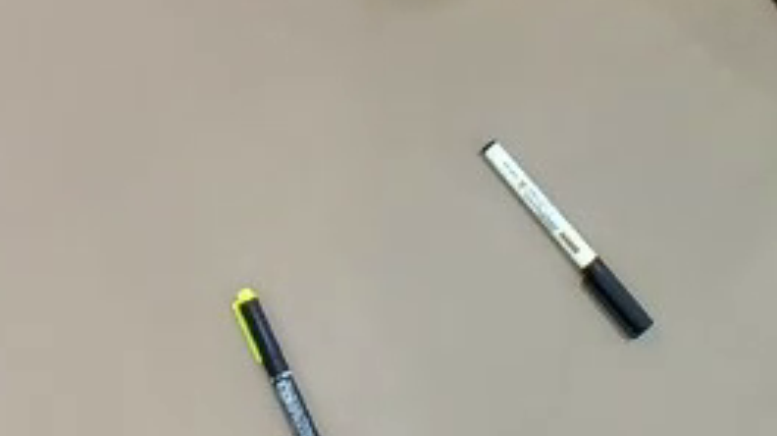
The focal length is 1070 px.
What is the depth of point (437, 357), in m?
0.556
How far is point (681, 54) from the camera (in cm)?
65.8
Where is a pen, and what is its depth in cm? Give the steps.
Pixel: (598, 275)
Opposite edges: (487, 144), (643, 332)
Apparent size = sqrt((643 - 487)^2 + (332 - 144)^2) = 244 px
True size ≈ 13.7 cm
Distance from the camera = focal length * true size / apparent size = 1070 * 13.7 / 244 = 60.1 cm
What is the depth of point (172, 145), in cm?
55.0
